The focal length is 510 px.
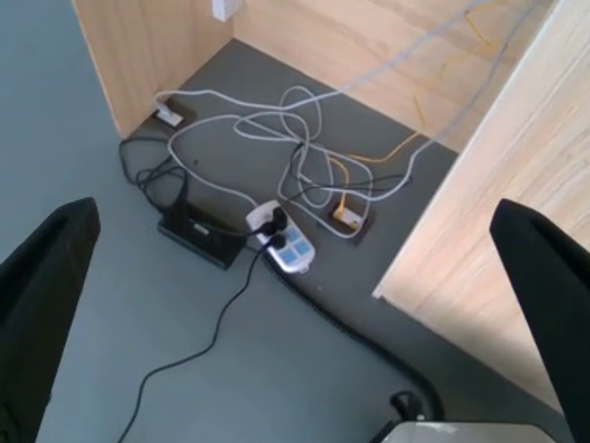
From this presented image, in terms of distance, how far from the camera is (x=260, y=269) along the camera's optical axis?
1.108 metres

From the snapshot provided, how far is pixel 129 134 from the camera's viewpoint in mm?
1230

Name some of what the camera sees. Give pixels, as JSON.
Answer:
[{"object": "floor cables", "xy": [297, 143]}]

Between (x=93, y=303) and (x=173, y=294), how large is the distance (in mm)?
161

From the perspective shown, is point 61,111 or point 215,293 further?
point 61,111

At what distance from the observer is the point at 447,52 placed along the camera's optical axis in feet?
3.593

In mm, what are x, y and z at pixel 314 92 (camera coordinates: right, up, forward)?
(48, 319, 1318)

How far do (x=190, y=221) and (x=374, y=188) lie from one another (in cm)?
42.2

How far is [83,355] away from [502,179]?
2.643 ft

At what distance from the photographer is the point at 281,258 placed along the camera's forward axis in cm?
110.5

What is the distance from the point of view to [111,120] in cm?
125.0

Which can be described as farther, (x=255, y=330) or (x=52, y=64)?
(x=52, y=64)

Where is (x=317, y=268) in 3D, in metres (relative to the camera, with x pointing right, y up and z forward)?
(0.048, -0.100, 1.115)

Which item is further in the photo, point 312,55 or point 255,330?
point 312,55

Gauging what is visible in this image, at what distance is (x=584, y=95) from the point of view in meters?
0.530

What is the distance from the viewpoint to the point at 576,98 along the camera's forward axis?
538 millimetres

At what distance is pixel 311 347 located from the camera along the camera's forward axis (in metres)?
1.043

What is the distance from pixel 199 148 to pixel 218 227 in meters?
0.222
